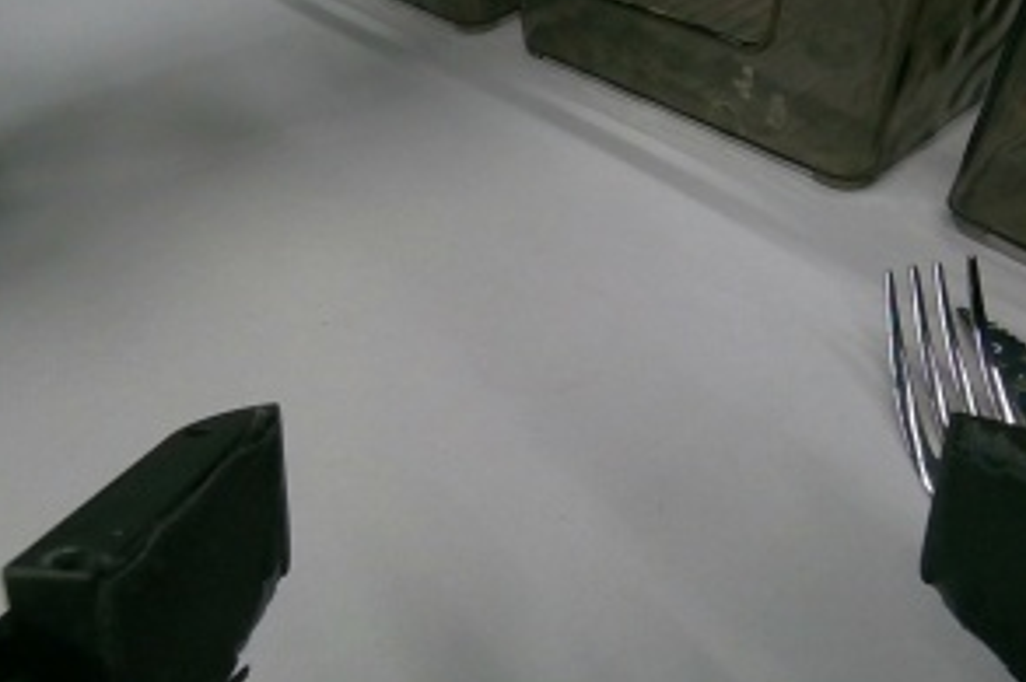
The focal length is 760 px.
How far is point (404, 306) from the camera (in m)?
0.204
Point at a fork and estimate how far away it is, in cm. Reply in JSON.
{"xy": [954, 386], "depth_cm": 16.5}
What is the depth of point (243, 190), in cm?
25.1
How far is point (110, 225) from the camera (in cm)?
24.7
